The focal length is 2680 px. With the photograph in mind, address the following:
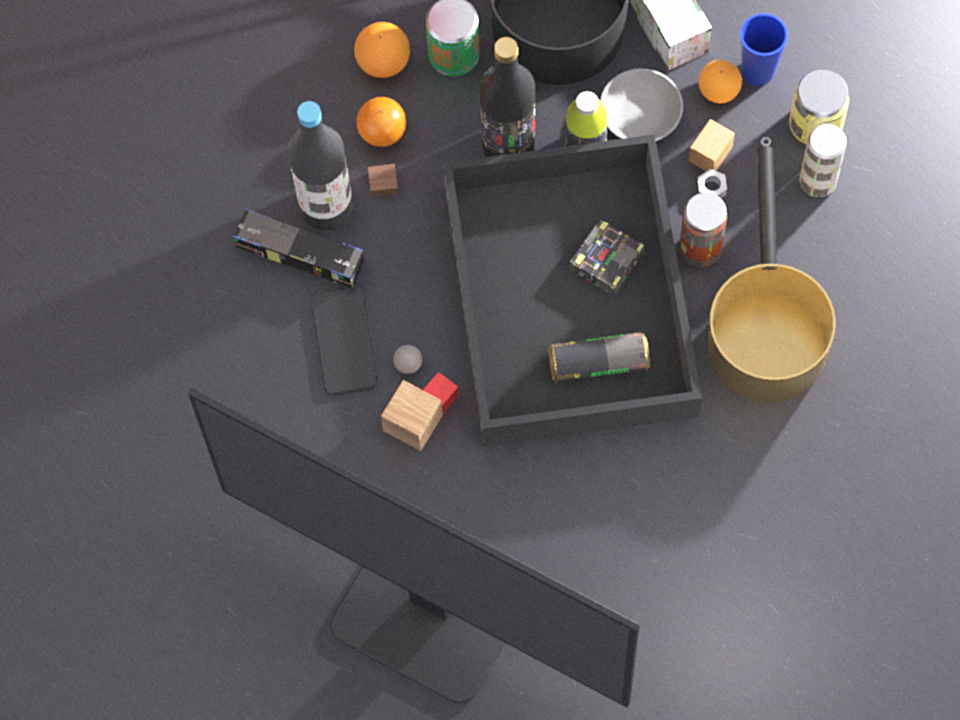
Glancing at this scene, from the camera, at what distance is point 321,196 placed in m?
3.71

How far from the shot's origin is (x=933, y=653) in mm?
3573

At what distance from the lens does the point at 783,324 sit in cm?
374.3

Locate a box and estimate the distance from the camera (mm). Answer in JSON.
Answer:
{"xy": [606, 257], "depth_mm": 3756}

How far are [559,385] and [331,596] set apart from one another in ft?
1.42

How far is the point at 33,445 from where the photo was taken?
12.164 ft

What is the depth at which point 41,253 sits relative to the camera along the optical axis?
3.81 m

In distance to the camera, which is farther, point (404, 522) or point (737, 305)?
point (737, 305)

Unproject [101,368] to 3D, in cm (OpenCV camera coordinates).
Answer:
(-52.9, 1.2, 374.7)

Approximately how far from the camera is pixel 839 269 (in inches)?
148.63

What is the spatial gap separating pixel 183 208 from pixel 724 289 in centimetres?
78.4

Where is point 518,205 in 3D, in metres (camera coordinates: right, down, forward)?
(0.055, -0.220, 3.819)

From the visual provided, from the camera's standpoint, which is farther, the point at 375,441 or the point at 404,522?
the point at 375,441

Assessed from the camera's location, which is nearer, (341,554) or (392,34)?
(341,554)

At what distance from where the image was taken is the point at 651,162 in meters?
3.76

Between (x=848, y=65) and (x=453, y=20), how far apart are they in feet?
1.91

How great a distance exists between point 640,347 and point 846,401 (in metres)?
0.30

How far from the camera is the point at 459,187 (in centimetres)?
382.2
